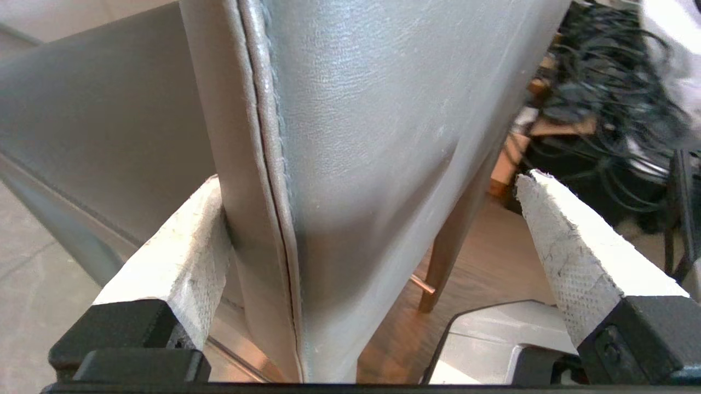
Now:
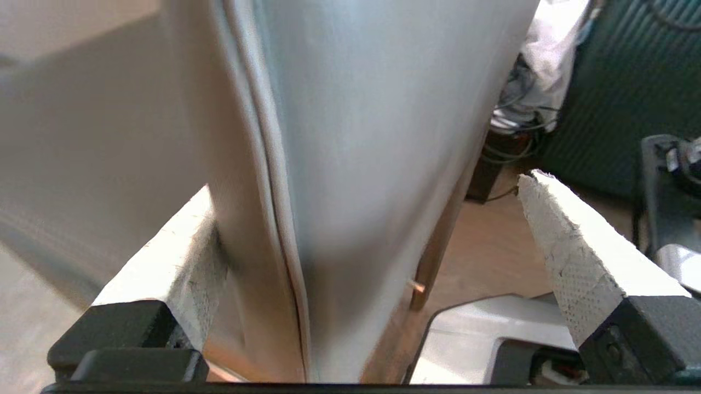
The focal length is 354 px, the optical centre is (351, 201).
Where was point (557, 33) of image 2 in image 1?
out of view
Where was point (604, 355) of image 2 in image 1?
on the gripper
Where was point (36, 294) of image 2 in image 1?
hidden
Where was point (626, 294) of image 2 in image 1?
on the gripper
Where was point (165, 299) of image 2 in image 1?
on the gripper
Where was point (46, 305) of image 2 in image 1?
hidden
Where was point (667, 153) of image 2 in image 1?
out of view
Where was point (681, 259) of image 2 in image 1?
out of view
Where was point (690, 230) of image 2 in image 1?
out of view
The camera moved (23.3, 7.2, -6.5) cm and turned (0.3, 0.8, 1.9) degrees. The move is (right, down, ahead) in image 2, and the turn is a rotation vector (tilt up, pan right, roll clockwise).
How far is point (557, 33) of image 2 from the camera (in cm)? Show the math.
In image 1: out of view, so can't triangulate
Estimated depth ≈ 75.5 cm
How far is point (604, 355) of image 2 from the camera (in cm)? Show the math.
In image 1: it moves with the camera, so can't triangulate
Estimated depth ≈ 8.3 cm
